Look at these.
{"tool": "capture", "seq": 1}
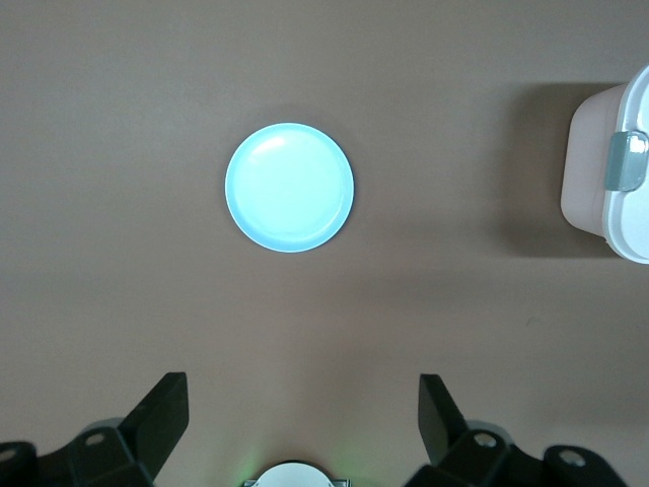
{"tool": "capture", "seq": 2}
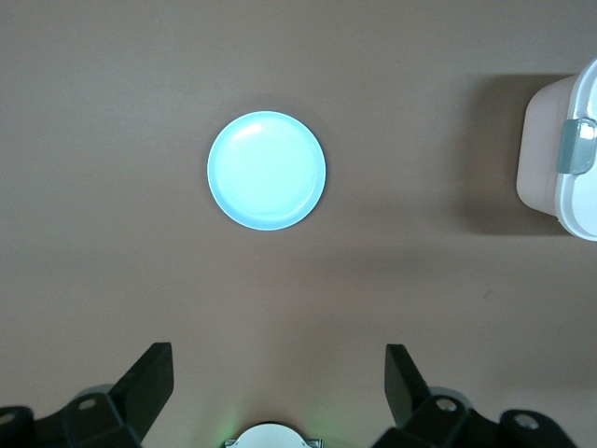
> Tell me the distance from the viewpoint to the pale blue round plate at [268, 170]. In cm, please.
58.1 centimetres.
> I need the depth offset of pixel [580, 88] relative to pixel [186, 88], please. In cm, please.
-13.3 centimetres.
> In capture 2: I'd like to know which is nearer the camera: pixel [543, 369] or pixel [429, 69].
Pixel [429, 69].
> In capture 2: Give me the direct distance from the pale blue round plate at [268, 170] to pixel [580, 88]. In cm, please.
42.1 centimetres.
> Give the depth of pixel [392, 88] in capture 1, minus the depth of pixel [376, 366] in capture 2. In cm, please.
-10.5 centimetres.
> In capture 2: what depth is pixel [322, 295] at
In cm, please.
63.3 centimetres.
